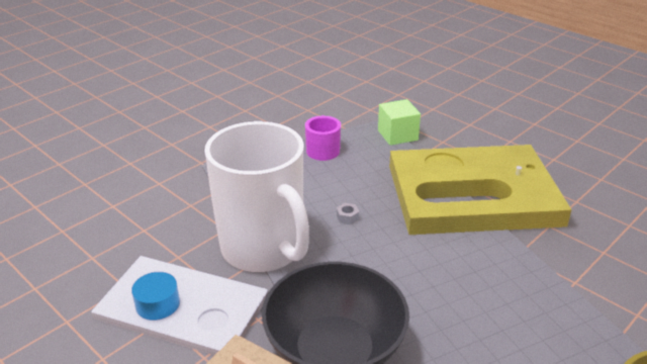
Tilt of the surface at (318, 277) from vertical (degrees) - 21°
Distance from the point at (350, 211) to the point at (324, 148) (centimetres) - 10 centimetres
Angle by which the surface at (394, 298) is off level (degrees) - 72°
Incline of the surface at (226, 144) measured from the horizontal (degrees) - 90°
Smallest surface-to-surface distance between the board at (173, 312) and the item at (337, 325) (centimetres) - 3 centimetres
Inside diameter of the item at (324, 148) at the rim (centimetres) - 3 centimetres
